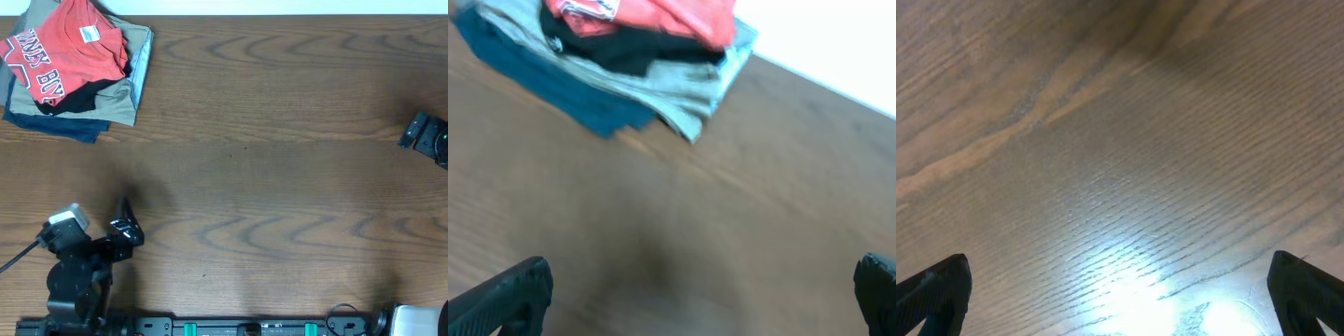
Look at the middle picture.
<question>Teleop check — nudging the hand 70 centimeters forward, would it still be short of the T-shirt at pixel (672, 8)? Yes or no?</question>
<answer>no</answer>
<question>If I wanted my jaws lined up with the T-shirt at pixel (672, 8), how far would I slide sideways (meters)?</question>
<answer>left by 0.035 meters</answer>
